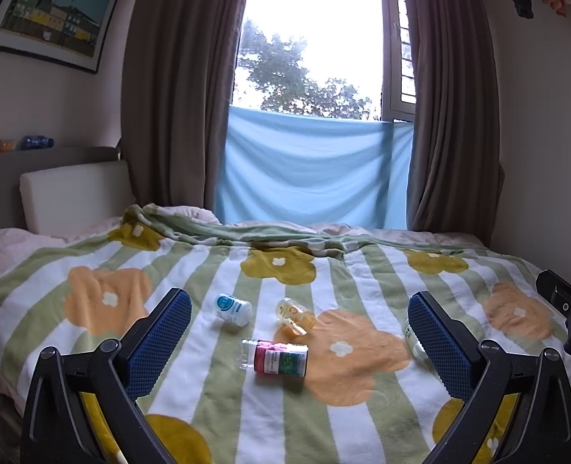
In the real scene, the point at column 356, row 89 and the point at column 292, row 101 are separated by 37 cm, point to point.
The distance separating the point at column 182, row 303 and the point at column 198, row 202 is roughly 119 cm.
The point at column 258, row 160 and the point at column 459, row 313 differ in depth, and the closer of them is the point at column 459, row 313.
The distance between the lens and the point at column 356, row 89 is 127 cm.
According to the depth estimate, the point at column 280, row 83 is 126 cm from the camera.
